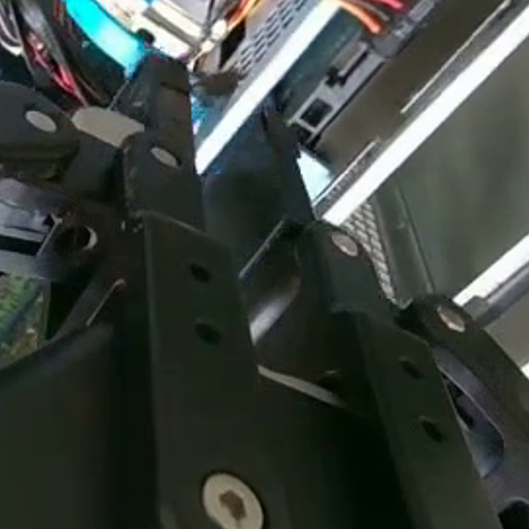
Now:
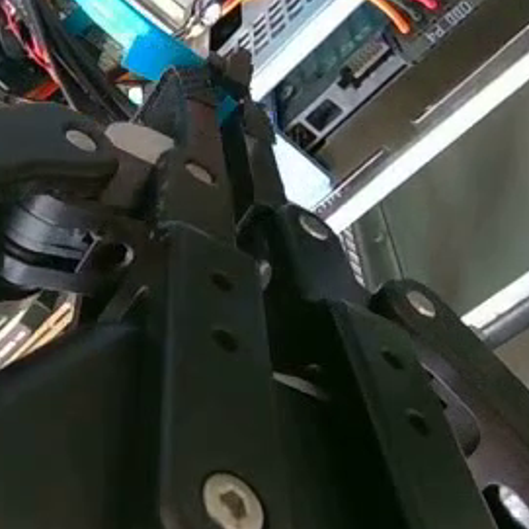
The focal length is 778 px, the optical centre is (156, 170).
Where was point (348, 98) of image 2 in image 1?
[336, 95]
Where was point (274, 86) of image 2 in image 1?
[270, 89]
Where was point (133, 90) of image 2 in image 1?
hidden
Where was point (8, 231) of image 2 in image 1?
moved
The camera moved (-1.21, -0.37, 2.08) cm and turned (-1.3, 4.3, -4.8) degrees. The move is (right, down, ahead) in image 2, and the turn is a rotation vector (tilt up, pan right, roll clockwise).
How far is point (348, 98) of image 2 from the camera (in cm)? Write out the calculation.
Match in image 1: (336, 95)
Lens distortion: small
Without the rotation = (336, 95) rotated by (1.3, -4.3, 4.8) degrees = (282, 91)
Parallax in x = 282 - 348 = -66 px
Pixels from centre = 282 - 156 = 126 px
Depth = (focal length * move right - pixels from centre * move ahead) / parallax = (778 * (-1.21) - 126 * 2.08) / (-66) = (-941.38 - 262.08) / (-66) = -1203.46 / (-66) = 18.2 cm
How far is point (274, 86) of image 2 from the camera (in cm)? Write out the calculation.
Match in image 1: (270, 89)
Lens distortion: small
Without the rotation = (270, 89) rotated by (1.3, -4.3, 4.8) degrees = (218, 79)
Parallax in x = 218 - 274 = -56 px
Pixels from centre = 218 - 156 = 62 px
Depth = (focal length * move right - pixels from centre * move ahead) / parallax = (778 * (-1.21) - 62 * 2.08) / (-56) = (-941.38 - 128.96) / (-56) = -1070.34 / (-56) = 19.1 cm
